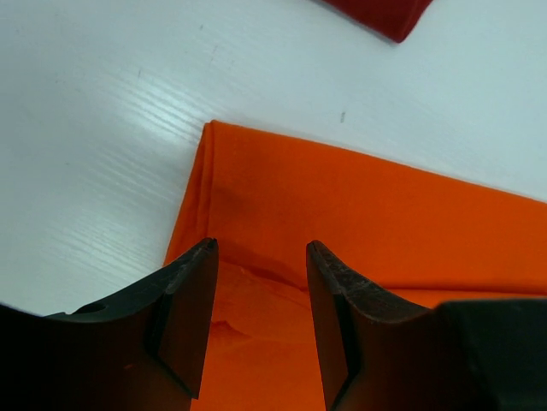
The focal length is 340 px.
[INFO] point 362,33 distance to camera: 8 inches
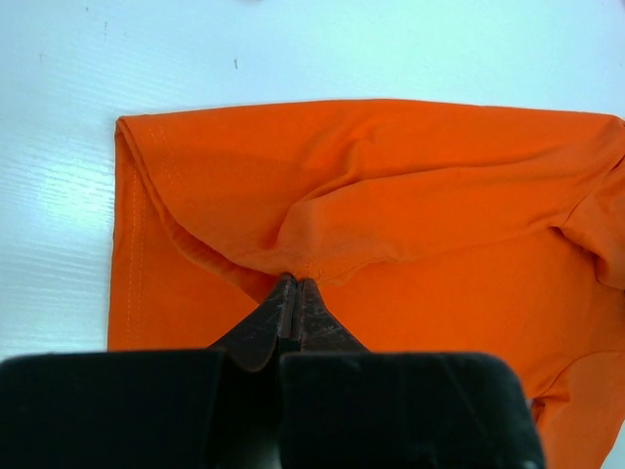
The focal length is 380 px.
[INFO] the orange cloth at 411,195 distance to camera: 12 inches
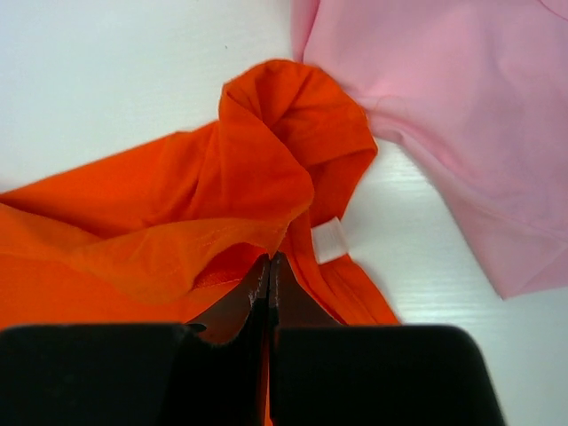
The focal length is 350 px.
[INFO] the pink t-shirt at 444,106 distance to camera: 9 inches
